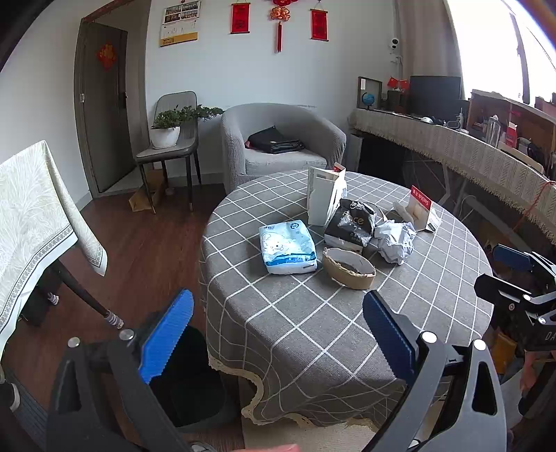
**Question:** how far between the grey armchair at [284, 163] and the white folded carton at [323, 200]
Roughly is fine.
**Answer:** 91 cm

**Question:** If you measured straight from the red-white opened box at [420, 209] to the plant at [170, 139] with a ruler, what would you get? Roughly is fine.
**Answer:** 143 cm

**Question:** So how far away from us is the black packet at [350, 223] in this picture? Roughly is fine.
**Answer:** 26 cm

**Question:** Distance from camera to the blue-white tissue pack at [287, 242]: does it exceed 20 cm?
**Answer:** yes

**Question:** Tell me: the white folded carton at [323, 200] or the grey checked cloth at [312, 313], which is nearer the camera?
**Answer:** the grey checked cloth

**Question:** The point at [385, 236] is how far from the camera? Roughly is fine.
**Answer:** 23 cm

